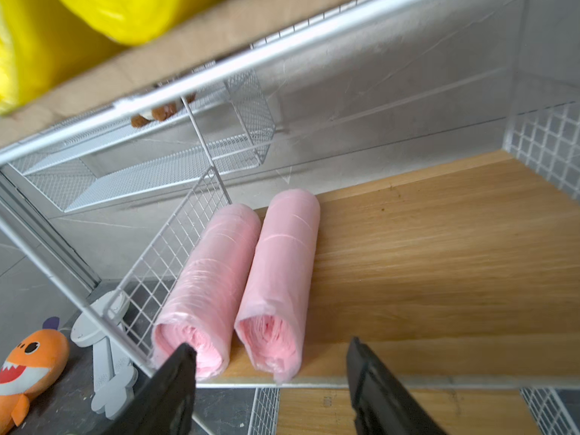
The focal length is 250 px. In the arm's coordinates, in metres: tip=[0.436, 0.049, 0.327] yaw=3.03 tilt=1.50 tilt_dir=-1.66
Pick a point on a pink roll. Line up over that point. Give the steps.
Pink roll: pixel (278, 349)
Where the gripper would land: (316, 433)
Error right in the image ~ -0.016 m
Error up in the image ~ 0.035 m
Image right, in the arm's axes = (cos(yaw), sin(yaw)) = (cos(3.03), sin(3.03)) = (-0.994, 0.111)
Image up, in the arm's axes = (-sin(yaw), cos(yaw)) = (-0.111, -0.994)
Move = error right * image right + error up * image up = -0.016 * (-0.994, 0.111) + 0.035 * (-0.111, -0.994) = (0.012, -0.037) m
Goal = tip + move = (0.436, 0.049) + (0.012, -0.037) = (0.448, 0.012) m
Length of the move = sqrt(0.012**2 + (-0.037)**2) = 0.039 m
Lined up before moving (within 0.02 m)? 0.039 >= 0.02, so no
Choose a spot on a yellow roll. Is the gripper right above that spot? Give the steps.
Yellow roll: pixel (132, 12)
Where the gripper would land: (316, 433)
Error right in the image ~ -0.006 m
Error up in the image ~ 0.024 m
Image right, in the arm's axes = (cos(yaw), sin(yaw)) = (cos(3.03), sin(3.03)) = (-0.994, 0.111)
Image up, in the arm's axes = (-sin(yaw), cos(yaw)) = (-0.111, -0.994)
Move = error right * image right + error up * image up = -0.006 * (-0.994, 0.111) + 0.024 * (-0.111, -0.994) = (0.003, -0.025) m
Goal = tip + move = (0.436, 0.049) + (0.003, -0.025) = (0.439, 0.024) m
Length of the move = sqrt(0.003**2 + (-0.025)**2) = 0.025 m
Lined up (within 0.02 m)? 0.025 >= 0.02, so no
